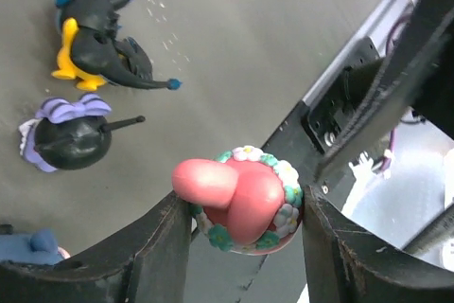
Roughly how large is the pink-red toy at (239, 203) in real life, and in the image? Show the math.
True size ≈ 4.0 cm
Edges: (192, 215), (300, 189)
Apparent size = √((300 - 192)² + (215 - 189)²) = 111 px
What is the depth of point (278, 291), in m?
0.305
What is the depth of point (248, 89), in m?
0.326
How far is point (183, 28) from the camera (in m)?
0.288
